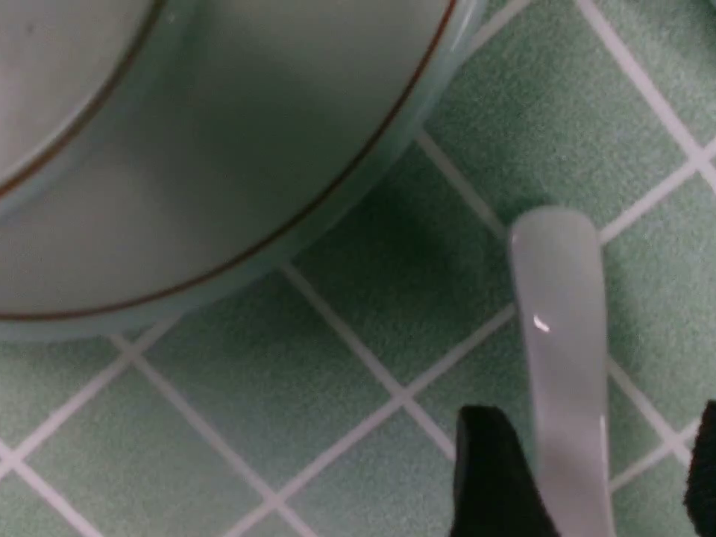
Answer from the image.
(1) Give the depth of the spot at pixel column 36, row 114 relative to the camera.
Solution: About 12.7 centimeters
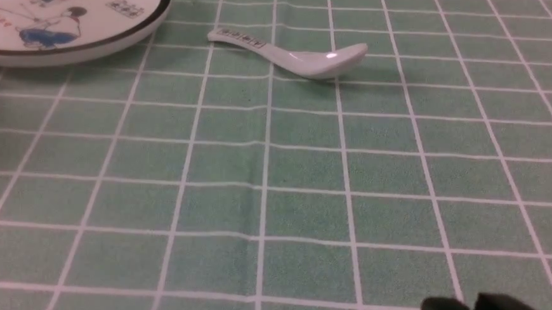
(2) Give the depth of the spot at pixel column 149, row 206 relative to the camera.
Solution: About 31.5 centimeters
